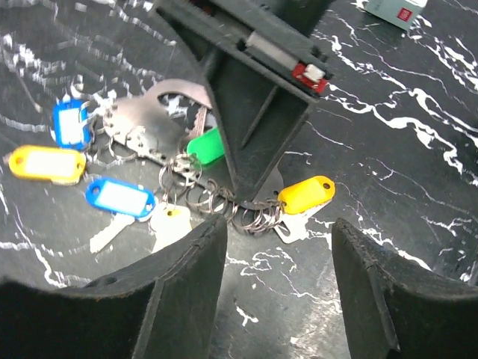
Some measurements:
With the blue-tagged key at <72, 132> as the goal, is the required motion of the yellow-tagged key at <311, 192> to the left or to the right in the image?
left
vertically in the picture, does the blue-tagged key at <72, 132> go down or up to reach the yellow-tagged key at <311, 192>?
down
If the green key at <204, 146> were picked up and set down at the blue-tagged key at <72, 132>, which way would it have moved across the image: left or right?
left
